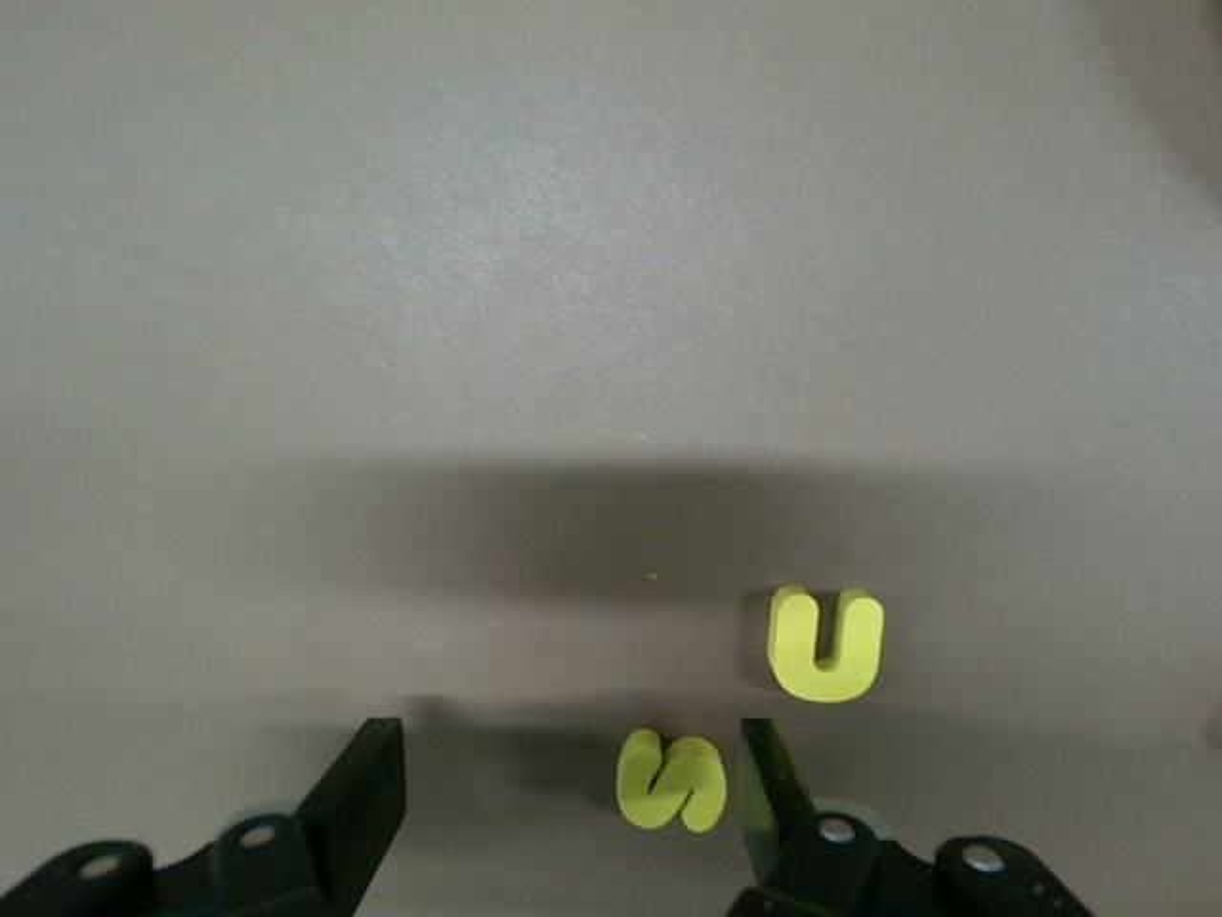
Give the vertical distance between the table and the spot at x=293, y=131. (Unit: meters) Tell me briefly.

Its height is 0.000 meters.

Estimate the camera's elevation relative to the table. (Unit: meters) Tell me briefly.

The camera is at 0.162 meters.

